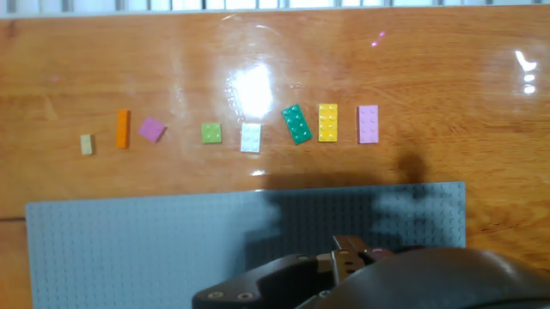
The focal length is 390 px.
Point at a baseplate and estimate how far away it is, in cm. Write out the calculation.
Location: (129, 253)
Edges: (30, 260), (464, 236)
Apparent span = √((464 - 30)² + (260 - 236)²) = 435 px
Physical span ≈ 38.1 cm
Distance = focal length · physical span / apparent span = 390 · 38.1 / 435 = 34.2 cm
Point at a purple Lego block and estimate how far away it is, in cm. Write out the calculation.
Location: (367, 111)
Edges: (367, 105), (368, 142)
Apparent span = √((368 - 367)² + (142 - 105)²) = 37 px
Physical span ≈ 3.2 cm
Distance = focal length · physical span / apparent span = 390 · 3.2 / 37 = 33.7 cm
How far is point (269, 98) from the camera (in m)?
0.339
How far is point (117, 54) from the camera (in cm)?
33.0
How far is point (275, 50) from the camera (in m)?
0.337
